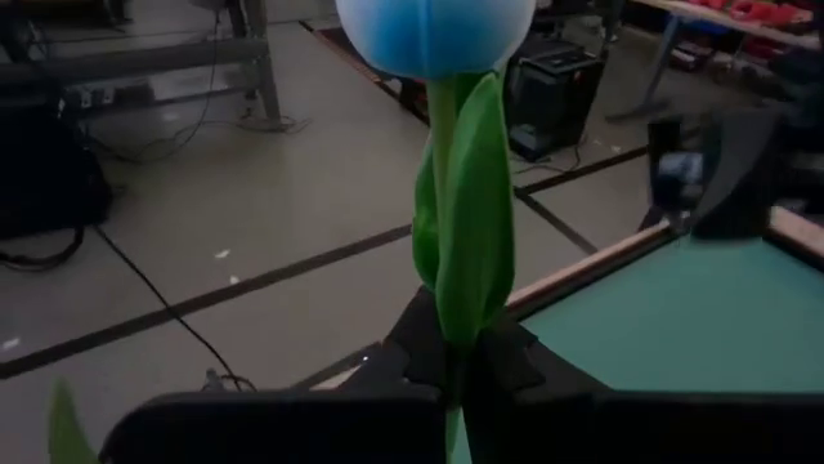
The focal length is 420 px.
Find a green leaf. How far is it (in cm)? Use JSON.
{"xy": [477, 271], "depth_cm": 7.8}
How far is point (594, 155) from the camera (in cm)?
267.4
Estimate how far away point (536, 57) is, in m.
2.404
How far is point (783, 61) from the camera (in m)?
2.837
